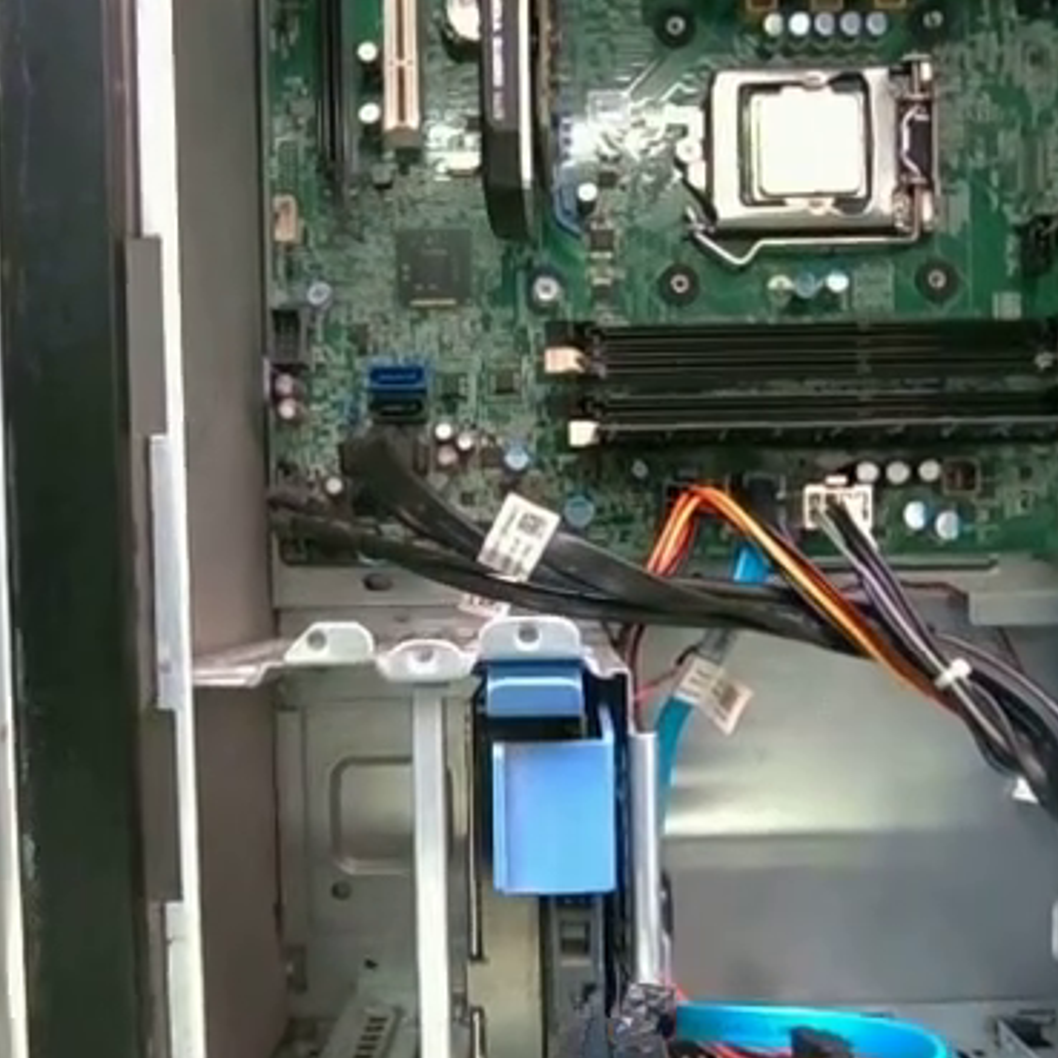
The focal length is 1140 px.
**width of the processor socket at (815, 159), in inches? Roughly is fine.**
2 in

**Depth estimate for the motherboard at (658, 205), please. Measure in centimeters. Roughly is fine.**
33 cm

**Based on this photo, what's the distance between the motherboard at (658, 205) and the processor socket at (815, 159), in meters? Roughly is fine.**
0.05 m

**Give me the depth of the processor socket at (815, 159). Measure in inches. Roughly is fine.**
13 in

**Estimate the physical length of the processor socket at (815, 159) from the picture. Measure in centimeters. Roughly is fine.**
7 cm

